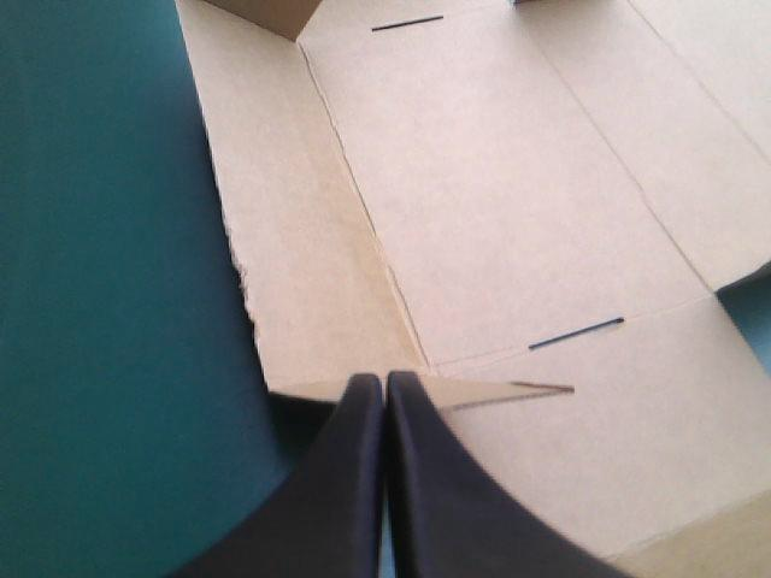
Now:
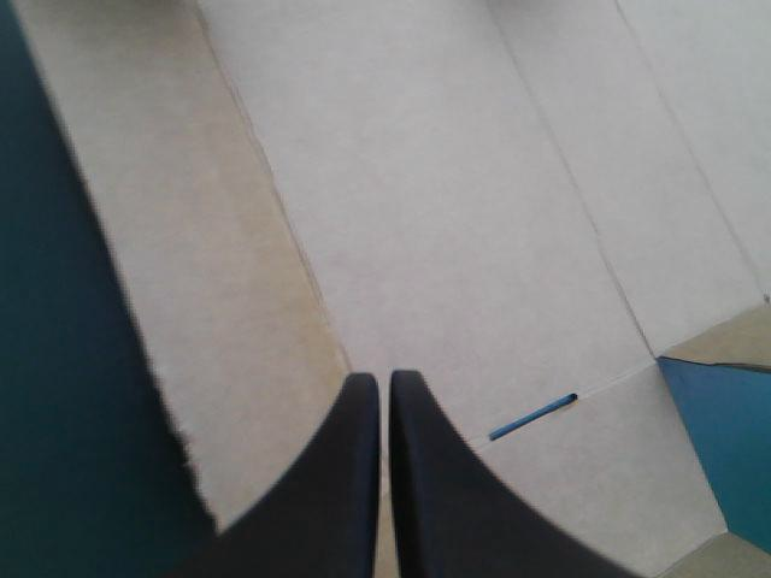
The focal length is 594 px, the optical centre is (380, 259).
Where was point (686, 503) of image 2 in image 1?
[767, 436]
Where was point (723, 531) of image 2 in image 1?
out of view
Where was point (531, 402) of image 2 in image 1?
[574, 322]
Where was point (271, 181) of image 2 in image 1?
[343, 150]
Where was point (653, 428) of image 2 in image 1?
[717, 358]
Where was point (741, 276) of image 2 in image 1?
out of view
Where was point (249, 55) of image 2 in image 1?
[333, 75]
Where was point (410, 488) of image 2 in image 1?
on the gripper
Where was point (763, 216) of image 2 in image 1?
out of view
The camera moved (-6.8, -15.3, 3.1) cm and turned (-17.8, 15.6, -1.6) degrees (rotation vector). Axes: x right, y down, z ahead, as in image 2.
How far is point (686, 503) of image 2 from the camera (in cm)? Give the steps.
Same point in image 1: (767, 436)
Lens distortion: small
Corrected for the turn = (767, 436) rotated by (17.8, -15.6, 1.6) degrees = (555, 243)
Parallax in y = 243 − 503 = -260 px
Pixels from centre = 243 − 259 = -16 px
Depth = (focal length × move down − pixels from centre × move ahead) / parallax = (594 × (-15.3) − (-16) × 3.1) / (-260) = (-9088.2 − (-49.6)) / (-260) = -9038.6 / (-260) = 34.8 cm
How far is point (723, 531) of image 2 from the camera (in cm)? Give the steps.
Same point in image 1: out of view, so can't triangulate
Depth ≈ 35.2 cm
